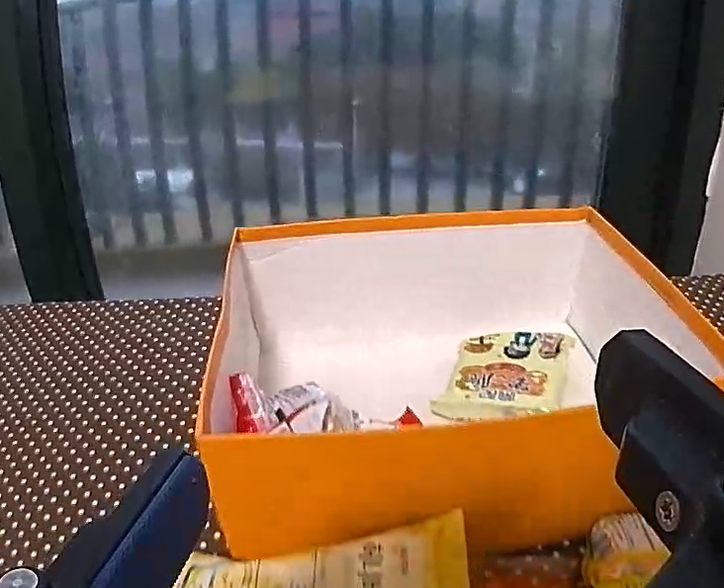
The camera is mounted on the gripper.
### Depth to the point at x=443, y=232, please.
Looks like 48 centimeters.

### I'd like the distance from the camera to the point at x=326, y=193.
That's 78 centimeters.

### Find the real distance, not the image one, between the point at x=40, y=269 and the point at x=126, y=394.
~36 centimeters

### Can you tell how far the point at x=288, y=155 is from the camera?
75 centimeters from the camera.

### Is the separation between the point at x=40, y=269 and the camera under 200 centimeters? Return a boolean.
true

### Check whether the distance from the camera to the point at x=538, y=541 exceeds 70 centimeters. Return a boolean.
false

